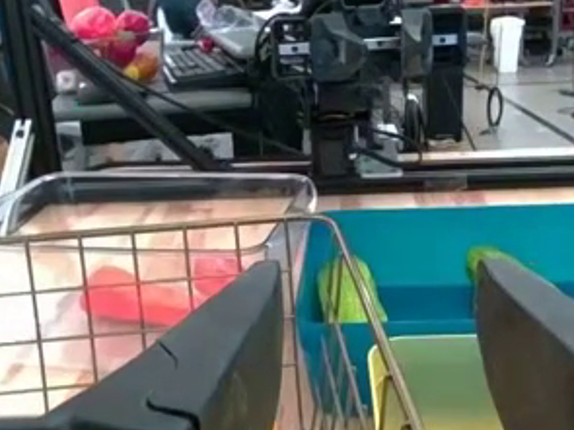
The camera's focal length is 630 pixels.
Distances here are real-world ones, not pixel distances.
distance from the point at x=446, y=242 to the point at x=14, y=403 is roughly 0.337 metres
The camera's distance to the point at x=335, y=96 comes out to 0.750 metres.
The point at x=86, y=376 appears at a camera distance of 0.434 metres.
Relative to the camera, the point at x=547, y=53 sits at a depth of 4.636 metres.
